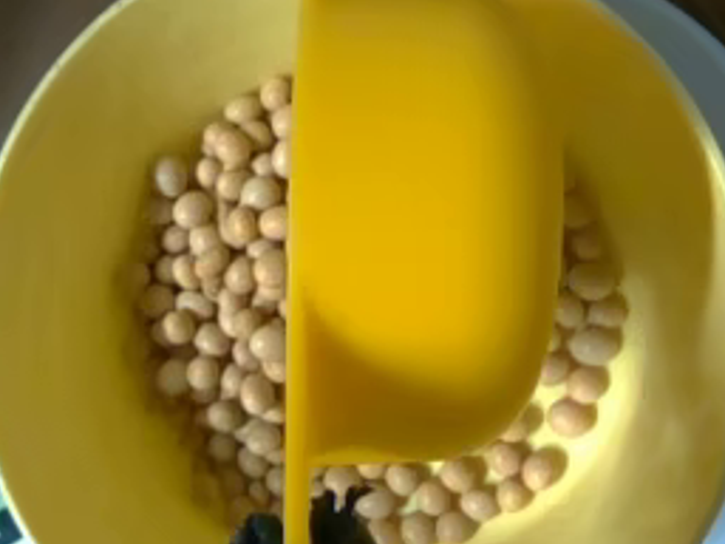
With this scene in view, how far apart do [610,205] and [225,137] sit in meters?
0.067

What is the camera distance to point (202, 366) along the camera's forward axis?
167 millimetres

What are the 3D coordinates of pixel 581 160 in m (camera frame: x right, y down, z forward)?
(0.035, -0.018, 0.153)

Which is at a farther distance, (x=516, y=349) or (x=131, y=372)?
(x=131, y=372)

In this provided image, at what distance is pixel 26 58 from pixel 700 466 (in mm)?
185

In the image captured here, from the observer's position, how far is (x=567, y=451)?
0.162m

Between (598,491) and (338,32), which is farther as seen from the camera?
(598,491)

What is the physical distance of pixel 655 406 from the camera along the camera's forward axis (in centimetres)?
14.9

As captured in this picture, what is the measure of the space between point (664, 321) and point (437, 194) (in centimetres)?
6.7

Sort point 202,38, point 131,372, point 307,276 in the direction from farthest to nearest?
1. point 131,372
2. point 202,38
3. point 307,276

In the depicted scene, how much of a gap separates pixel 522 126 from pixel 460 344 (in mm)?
25

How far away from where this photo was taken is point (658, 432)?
14.5cm

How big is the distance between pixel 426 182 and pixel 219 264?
77mm

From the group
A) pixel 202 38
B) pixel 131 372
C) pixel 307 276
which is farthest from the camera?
pixel 131 372

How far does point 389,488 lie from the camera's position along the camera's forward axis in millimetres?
165

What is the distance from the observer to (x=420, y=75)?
10.0 centimetres

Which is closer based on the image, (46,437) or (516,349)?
(516,349)

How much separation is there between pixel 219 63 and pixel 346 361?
7.9cm

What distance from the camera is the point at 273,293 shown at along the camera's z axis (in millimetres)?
163

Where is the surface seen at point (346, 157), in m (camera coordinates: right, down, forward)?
(-0.002, -0.012, 0.095)

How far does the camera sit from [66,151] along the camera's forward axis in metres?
0.151

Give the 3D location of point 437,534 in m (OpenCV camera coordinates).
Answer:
(0.013, 0.046, 0.165)

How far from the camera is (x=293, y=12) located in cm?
14.7
